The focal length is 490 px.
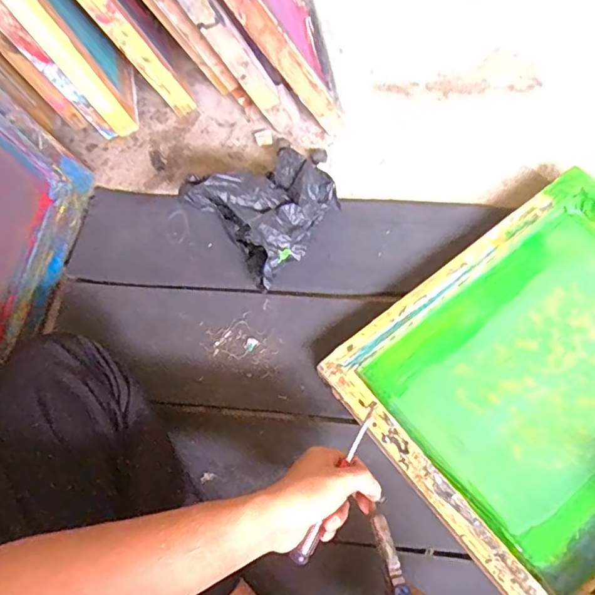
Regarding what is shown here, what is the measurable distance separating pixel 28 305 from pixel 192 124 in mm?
411

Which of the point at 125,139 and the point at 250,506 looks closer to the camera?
the point at 250,506

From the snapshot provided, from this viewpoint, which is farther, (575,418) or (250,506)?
(575,418)

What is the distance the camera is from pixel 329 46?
0.93 meters

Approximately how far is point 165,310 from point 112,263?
0.12 metres

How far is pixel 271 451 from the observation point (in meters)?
0.65

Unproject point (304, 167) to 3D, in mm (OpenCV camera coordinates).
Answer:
(10, -190, 721)

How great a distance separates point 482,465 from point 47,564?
49.0cm

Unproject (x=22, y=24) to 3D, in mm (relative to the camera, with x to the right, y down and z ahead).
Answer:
(-374, -372, 673)

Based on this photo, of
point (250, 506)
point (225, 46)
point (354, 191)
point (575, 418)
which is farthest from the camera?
point (354, 191)

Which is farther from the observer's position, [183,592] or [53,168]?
[53,168]

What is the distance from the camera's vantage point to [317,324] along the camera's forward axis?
27.88 inches

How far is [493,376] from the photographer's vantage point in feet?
2.19

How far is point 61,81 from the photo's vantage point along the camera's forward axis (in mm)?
753

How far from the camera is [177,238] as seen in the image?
772 millimetres

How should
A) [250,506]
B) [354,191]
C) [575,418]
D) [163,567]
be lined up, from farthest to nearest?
[354,191], [575,418], [250,506], [163,567]

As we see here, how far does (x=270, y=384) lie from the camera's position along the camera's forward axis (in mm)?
679

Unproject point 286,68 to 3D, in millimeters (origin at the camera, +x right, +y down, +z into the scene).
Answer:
(-16, -340, 735)

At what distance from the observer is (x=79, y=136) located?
34.92 inches

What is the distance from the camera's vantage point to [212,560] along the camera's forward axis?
1.379ft

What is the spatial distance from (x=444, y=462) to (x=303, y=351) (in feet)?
0.77

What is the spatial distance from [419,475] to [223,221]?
46.2cm

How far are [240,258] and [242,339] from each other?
127mm
